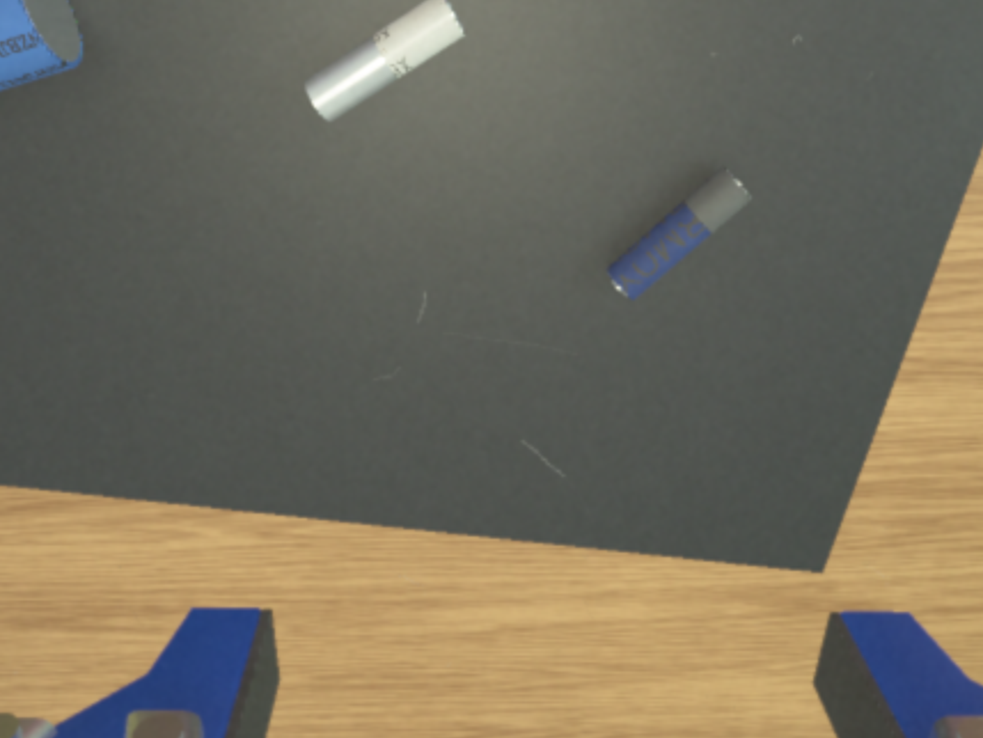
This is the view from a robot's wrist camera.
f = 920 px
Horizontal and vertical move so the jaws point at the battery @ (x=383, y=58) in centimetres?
left 3.4 cm and up 3.7 cm
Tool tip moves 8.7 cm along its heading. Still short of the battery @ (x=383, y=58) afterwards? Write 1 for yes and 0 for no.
1
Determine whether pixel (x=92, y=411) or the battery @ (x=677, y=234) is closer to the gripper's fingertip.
the battery @ (x=677, y=234)
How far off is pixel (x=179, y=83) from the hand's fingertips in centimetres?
24.5 cm
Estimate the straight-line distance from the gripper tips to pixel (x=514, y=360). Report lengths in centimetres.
23.2 cm
